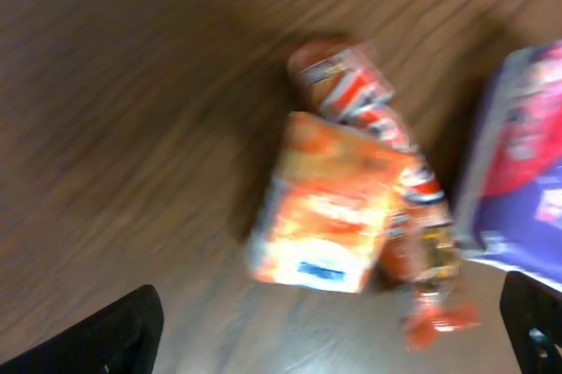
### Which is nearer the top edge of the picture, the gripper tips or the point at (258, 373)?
the gripper tips

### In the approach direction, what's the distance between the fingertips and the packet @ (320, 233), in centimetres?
5.7 centimetres

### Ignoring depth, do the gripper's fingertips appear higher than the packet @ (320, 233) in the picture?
no

